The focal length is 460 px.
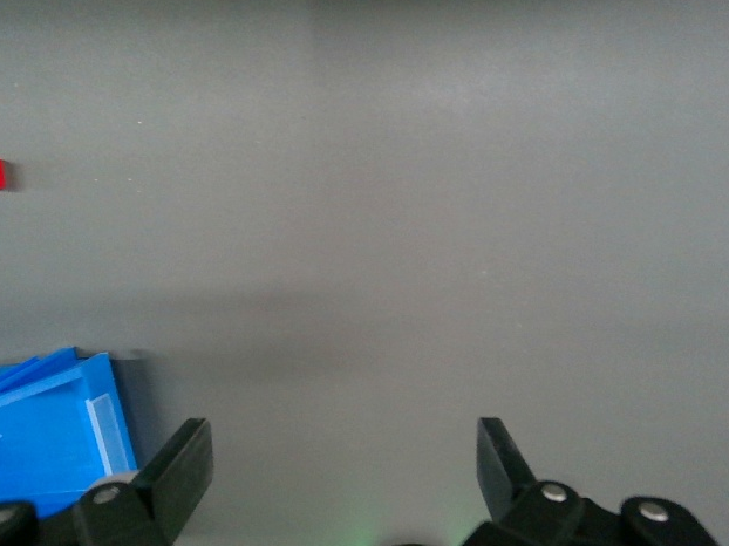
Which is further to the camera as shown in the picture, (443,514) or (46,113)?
(443,514)

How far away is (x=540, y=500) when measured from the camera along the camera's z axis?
100mm

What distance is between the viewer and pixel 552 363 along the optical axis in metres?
0.599

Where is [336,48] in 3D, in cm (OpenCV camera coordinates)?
(-3.1, -25.3, 51.0)

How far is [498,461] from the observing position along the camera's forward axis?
0.395 feet

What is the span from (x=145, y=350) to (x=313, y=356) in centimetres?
23.0

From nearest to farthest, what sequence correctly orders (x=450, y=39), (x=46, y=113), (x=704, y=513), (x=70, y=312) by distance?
1. (x=450, y=39)
2. (x=46, y=113)
3. (x=70, y=312)
4. (x=704, y=513)

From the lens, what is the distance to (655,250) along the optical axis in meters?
0.556

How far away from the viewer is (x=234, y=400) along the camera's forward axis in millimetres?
630

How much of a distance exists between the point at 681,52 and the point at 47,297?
829mm

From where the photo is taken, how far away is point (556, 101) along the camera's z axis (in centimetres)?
51.6

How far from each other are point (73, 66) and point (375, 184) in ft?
1.244

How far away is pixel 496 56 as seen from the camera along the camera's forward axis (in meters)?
0.506

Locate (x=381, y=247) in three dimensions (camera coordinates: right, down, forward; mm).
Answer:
(21, -31, 567)

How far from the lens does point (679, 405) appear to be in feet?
1.997

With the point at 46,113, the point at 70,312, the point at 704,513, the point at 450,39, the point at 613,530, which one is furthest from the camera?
the point at 704,513

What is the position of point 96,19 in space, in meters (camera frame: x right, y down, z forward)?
(-0.304, -0.288, 0.512)

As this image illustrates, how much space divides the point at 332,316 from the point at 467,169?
0.250 metres

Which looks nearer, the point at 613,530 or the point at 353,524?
the point at 613,530

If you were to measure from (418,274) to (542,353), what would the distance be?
0.645ft

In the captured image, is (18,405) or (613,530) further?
(18,405)

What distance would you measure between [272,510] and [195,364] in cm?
25.7

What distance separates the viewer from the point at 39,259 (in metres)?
0.587
